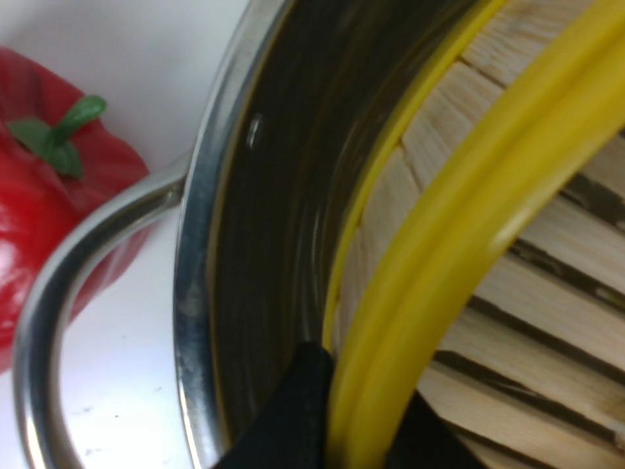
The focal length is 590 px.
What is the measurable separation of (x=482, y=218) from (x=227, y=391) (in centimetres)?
9.0

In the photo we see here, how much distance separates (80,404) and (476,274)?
0.165 meters

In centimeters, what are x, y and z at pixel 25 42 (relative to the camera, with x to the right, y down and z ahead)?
(-8.6, -5.8, 18.1)

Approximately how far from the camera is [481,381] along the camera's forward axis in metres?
0.146

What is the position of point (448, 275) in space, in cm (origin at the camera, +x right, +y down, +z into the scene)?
(1.5, 0.5, 6.4)

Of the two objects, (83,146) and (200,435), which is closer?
(200,435)

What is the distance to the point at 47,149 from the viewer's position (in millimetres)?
151

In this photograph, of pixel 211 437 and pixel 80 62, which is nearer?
pixel 211 437

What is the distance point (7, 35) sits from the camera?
7.11 inches

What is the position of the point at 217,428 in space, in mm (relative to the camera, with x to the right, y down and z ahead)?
(-21, 43, 132)

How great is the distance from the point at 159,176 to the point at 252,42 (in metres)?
0.035

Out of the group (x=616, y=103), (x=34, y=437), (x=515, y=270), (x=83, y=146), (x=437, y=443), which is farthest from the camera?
(x=83, y=146)

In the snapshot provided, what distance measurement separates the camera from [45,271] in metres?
0.118

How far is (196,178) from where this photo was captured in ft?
0.423

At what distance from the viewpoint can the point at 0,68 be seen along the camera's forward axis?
0.517ft

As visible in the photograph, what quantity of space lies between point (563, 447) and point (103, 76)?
167mm

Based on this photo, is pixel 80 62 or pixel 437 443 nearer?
pixel 437 443

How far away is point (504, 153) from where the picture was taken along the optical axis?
0.061 meters

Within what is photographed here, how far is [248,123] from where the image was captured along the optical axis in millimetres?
131

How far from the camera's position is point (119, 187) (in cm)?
16.5

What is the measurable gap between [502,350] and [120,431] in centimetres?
12.4

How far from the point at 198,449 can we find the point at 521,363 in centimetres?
8.0

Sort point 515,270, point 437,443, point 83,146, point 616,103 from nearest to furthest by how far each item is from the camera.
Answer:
point 616,103, point 437,443, point 515,270, point 83,146
